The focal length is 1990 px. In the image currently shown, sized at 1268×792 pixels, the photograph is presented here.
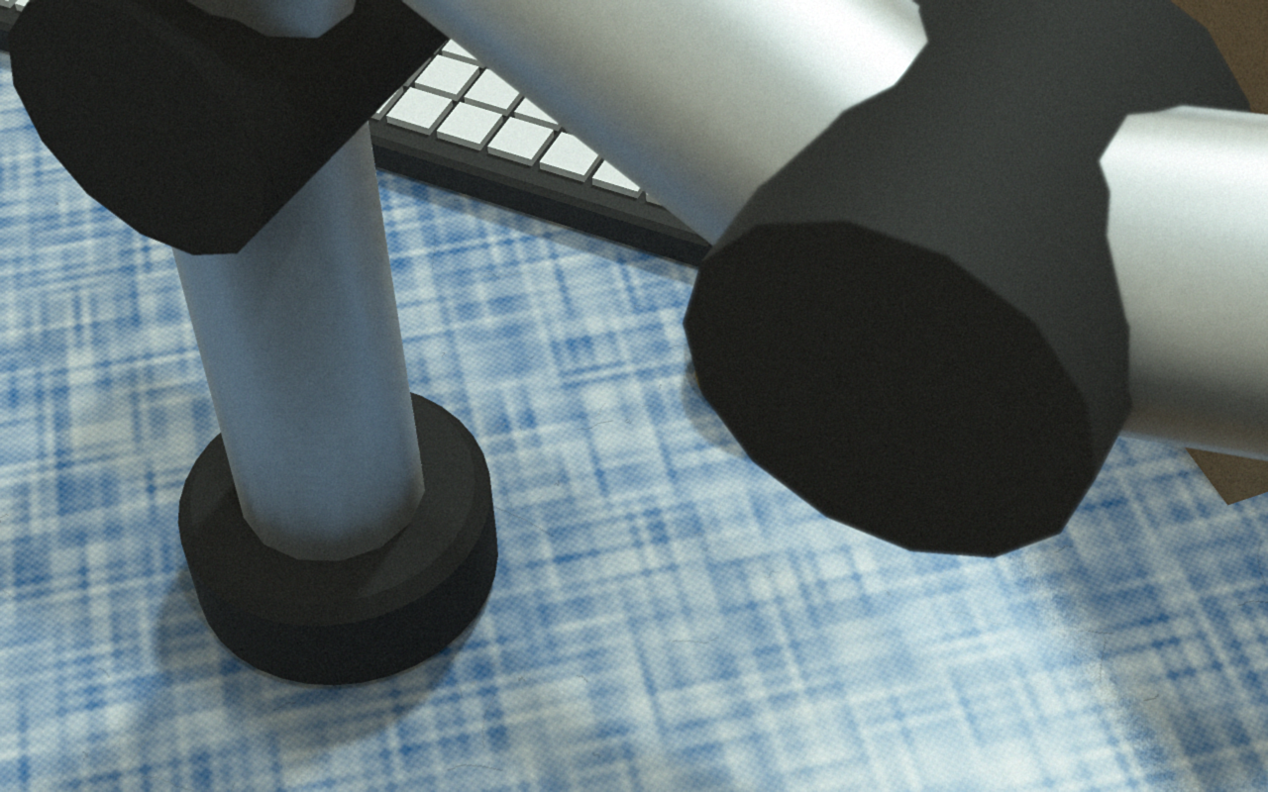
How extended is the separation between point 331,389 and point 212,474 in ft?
0.267

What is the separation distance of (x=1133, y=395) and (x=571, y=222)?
381 mm

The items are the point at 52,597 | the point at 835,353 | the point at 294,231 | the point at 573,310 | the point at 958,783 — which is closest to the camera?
the point at 835,353

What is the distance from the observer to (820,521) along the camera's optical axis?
1.855ft

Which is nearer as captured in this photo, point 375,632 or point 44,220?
point 375,632

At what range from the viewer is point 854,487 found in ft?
0.984

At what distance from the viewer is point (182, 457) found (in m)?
0.586

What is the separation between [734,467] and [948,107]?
1.012 feet

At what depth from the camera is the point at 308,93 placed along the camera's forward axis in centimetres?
39.5

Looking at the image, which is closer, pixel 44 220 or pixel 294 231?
pixel 294 231

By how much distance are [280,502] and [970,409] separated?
0.862 ft

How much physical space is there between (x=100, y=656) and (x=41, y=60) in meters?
0.198

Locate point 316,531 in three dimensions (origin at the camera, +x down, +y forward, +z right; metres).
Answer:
(0.034, 0.506, -0.081)

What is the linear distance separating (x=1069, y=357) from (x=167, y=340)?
16.14 inches

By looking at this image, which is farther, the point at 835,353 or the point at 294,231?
the point at 294,231

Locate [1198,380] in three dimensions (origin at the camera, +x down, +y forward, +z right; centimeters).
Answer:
(-0.2, 27.2, 7.7)

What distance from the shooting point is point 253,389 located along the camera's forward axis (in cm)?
46.8

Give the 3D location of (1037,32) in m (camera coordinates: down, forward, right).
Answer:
(-0.053, 0.288, 0.058)

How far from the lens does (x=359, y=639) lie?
0.513m

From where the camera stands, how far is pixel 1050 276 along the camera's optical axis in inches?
10.32

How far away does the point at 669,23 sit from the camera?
29.6 cm

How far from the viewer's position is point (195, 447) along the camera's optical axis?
1.930ft

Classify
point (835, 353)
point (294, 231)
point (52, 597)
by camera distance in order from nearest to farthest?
1. point (835, 353)
2. point (294, 231)
3. point (52, 597)
